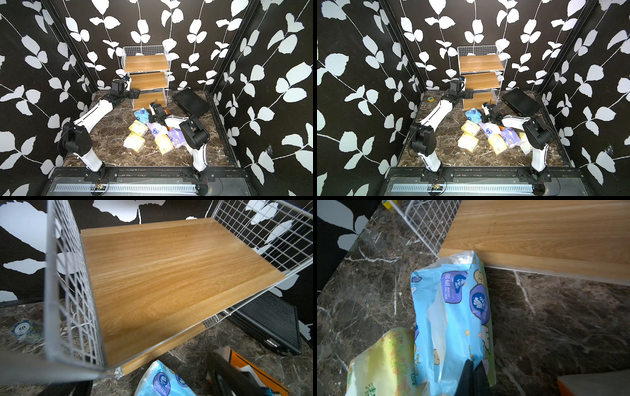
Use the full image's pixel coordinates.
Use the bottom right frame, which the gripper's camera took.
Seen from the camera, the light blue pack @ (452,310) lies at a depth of 4.3 in.
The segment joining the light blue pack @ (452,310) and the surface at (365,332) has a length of 9.6 in.
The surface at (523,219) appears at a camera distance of 6.2 in.
